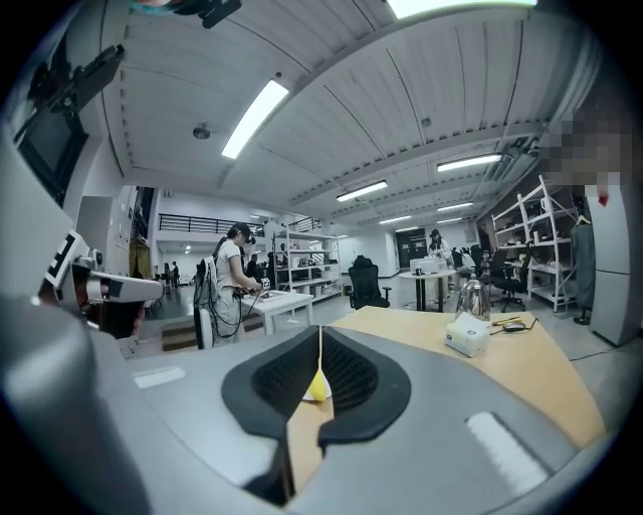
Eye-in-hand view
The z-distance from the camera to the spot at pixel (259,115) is 105 centimetres.
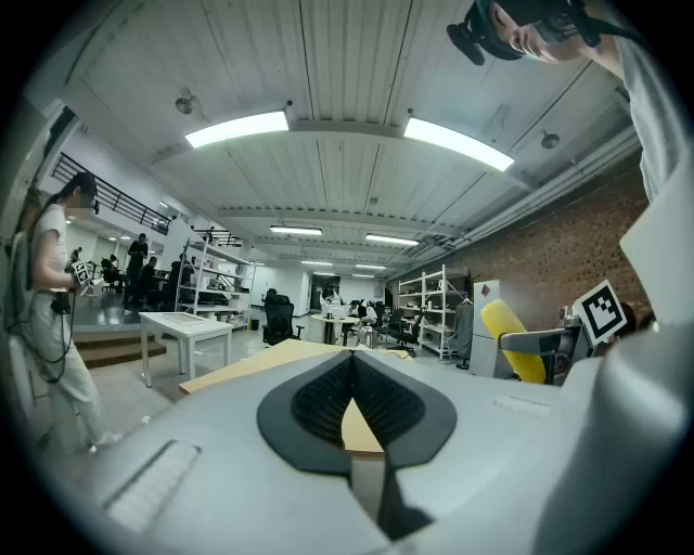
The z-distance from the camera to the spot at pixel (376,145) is 157 centimetres.
